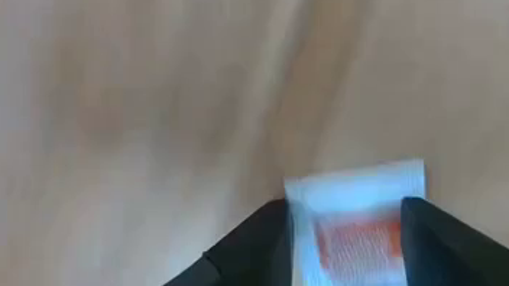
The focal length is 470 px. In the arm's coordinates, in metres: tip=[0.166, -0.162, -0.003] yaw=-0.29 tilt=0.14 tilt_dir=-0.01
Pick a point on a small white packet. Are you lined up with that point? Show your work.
Small white packet: at (344, 202)
Going straight down, the gripper lands at: (355, 221)
Error right in the picture ≈ -0.003 m
Error up in the picture ≈ 0.007 m
Picture right, in the arm's axes = (cos(yaw), sin(yaw)) = (cos(-0.29), sin(-0.29)) = (0.958, -0.286)
Picture up, in the arm's axes = (-sin(yaw), cos(yaw)) = (0.286, 0.958)
Move = error right × picture right + error up × picture up = -0.003 × (0.958, -0.286) + 0.007 × (0.286, 0.958) = (-0.001, 0.008) m
Goal = tip + move = (0.166, -0.162) + (-0.001, 0.008) = (0.165, -0.154) m
Length of the move = √((-0.001)² + 0.008²) = 0.008 m
Lined up (within 0.02 m)? 0.008 < 0.02, so yes
